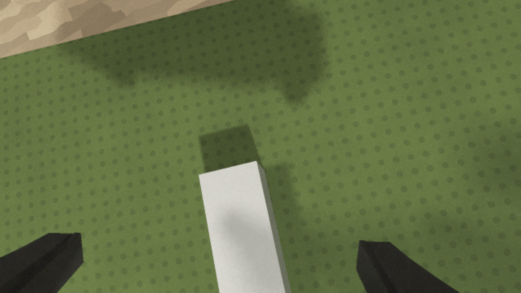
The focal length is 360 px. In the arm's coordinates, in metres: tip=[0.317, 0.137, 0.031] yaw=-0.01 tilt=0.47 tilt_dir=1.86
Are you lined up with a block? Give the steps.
Block: at (243, 231)
Spot straight below the gripper: (254, 240)
Error right in the picture ~ -0.005 m
Error up in the picture ~ 0.004 m
Picture right, in the arm's axes = (cos(yaw), sin(yaw)) = (cos(-0.01), sin(-0.01)) = (1.000, -0.010)
Picture up, in the arm's axes = (-sin(yaw), cos(yaw)) = (0.010, 1.000)
Move = error right * picture right + error up * picture up = -0.005 * (1.000, -0.010) + 0.004 * (0.010, 1.000) = (-0.005, 0.004) m
Goal = tip + move = (0.317, 0.137) + (-0.005, 0.004) = (0.312, 0.141) m
Length of the move = sqrt((-0.005)**2 + 0.004**2) = 0.006 m
Lined up (within 0.02 m)? 0.006 < 0.02, so yes
